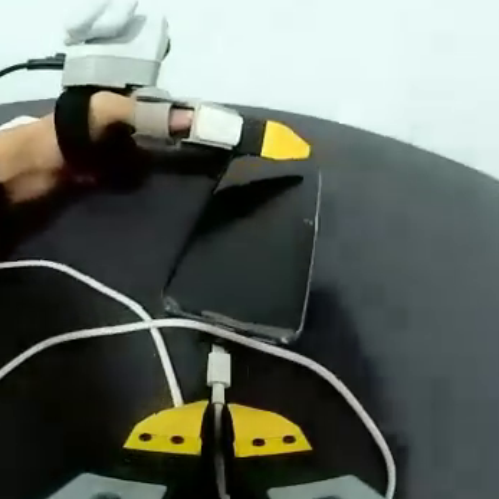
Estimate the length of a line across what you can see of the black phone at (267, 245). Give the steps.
True size ≈ 7.4 cm
Opposite edges: (197, 225), (312, 258)
Size in the image = √((312 - 197)² + (258 - 225)²) = 120 px
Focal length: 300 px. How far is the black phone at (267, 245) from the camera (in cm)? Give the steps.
Depth = focal length × true size / size in the image = 300 × 7.4 / 120 = 18.5 cm
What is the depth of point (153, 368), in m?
0.135
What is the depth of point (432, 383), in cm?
12.8
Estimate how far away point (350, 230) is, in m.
0.203
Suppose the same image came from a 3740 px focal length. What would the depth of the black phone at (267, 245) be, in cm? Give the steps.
Depth = focal length × true size / size in the image = 3740 × 7.4 / 120 = 230.6 cm
